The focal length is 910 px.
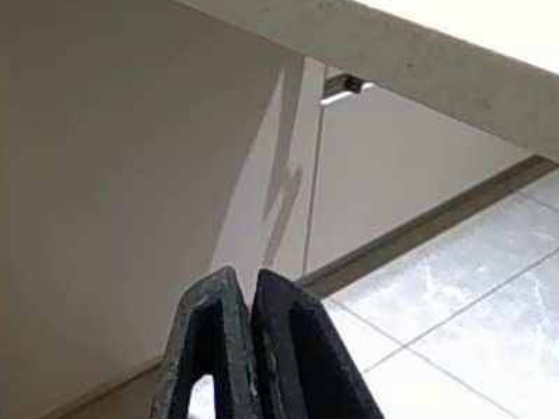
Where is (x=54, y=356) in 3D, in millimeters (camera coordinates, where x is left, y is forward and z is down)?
(340, 1322, 220)

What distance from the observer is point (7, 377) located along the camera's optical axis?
1263 millimetres

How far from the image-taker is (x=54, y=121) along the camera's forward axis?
1.152 m

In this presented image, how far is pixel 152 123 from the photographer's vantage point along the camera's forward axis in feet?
4.243

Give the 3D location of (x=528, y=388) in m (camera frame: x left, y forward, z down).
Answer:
(-0.429, 1.617, 0.316)

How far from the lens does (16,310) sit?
48.40 inches

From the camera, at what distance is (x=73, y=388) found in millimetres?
1382

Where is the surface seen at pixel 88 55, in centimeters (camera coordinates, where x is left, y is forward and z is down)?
(24.4, 115.5, -19.1)

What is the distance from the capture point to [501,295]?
72.69 inches

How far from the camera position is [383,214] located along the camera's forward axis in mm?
1921

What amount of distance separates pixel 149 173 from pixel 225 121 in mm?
161

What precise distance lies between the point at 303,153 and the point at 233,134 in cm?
20.1

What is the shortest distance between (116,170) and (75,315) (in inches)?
9.07

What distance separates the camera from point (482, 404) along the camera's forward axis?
5.154ft

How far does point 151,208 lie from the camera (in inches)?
53.67
